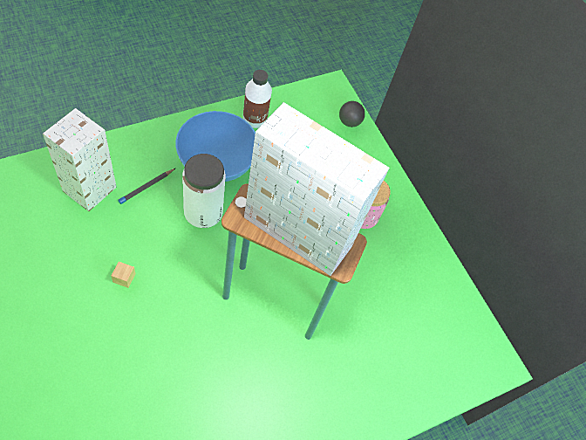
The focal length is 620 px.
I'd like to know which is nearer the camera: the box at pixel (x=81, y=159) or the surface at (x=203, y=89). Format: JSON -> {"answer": "box at pixel (x=81, y=159)"}
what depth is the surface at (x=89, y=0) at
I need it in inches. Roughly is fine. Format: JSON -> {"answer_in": 96}
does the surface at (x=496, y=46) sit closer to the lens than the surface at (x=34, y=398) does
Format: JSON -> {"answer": false}
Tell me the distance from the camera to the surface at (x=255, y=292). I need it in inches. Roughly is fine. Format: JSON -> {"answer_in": 45}
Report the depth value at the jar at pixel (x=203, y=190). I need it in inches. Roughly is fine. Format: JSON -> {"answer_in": 43}
